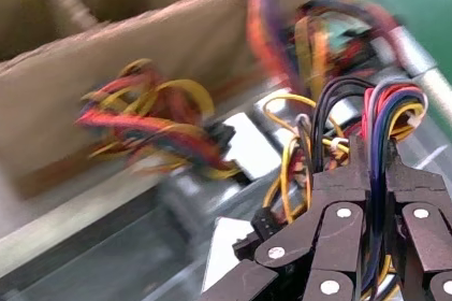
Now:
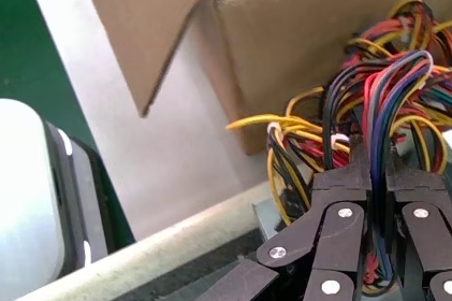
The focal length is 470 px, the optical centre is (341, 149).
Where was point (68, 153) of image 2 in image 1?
out of view
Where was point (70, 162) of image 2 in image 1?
out of view
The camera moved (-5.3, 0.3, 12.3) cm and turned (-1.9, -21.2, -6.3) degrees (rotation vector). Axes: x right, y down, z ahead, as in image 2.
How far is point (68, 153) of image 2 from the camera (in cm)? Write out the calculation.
In image 1: out of view, so can't triangulate
Depth ≈ 105.5 cm
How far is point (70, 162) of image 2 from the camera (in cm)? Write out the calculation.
In image 1: out of view, so can't triangulate
Depth ≈ 105.0 cm
